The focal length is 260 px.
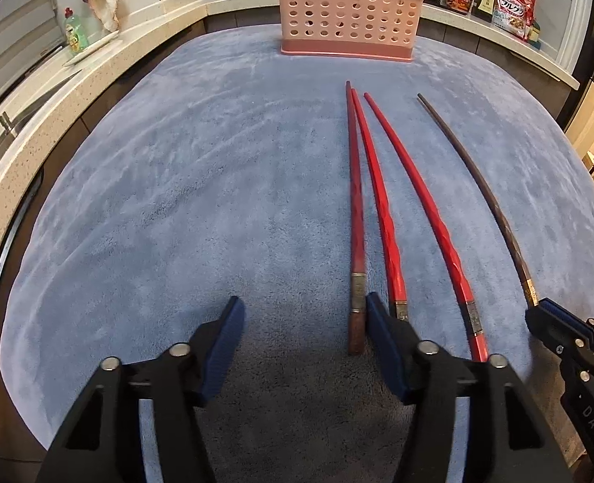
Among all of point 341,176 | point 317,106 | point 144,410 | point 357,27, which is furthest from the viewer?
point 357,27

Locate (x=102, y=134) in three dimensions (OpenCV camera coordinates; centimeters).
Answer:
(-22.3, -11.9, 20.9)

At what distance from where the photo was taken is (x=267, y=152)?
0.17m

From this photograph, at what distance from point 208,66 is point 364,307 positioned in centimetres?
33.8

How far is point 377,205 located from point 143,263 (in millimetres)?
145

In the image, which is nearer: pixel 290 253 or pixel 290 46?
pixel 290 253

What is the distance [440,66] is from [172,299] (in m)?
0.42

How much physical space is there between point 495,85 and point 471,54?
6.39 inches

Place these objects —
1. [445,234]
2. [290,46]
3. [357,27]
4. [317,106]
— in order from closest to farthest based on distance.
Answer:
[445,234], [317,106], [357,27], [290,46]

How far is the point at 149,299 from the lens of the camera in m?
0.12

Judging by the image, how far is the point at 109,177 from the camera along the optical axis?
172 millimetres

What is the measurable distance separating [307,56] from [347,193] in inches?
9.32

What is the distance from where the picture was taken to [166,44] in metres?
0.36

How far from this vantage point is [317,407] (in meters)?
0.10

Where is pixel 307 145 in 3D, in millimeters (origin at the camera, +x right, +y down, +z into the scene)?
(8, -68, 173)

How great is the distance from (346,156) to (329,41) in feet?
0.69

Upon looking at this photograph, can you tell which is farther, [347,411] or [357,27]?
[357,27]

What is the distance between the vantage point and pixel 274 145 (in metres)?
0.17

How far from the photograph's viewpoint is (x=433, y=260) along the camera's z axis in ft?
0.42

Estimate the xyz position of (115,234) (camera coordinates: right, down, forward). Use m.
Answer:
(-0.125, -0.003, 0.143)

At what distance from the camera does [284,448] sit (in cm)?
8.9

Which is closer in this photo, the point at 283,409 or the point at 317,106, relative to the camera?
the point at 283,409

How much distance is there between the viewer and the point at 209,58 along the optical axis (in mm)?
281
